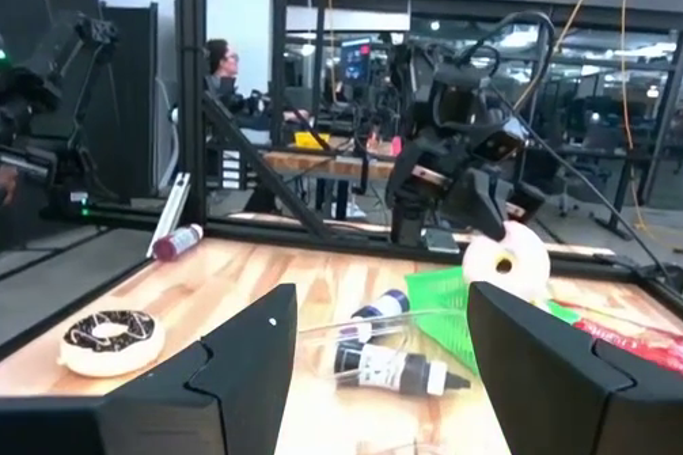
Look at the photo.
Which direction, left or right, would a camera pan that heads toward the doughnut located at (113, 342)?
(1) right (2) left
(2) left

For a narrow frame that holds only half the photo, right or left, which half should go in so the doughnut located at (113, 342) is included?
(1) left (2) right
(1) left

